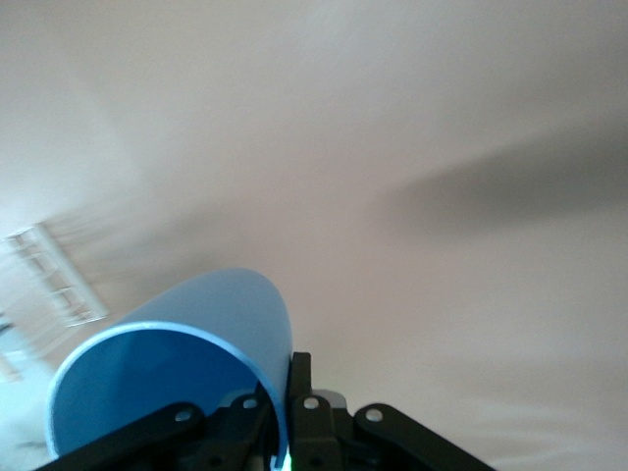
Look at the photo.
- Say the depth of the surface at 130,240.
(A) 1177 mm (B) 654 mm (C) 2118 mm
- B
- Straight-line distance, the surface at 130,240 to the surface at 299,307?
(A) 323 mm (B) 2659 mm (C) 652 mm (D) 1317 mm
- A
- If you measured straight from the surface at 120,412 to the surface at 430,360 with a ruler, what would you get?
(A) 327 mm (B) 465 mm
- B
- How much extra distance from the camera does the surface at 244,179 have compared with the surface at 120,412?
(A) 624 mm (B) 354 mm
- B
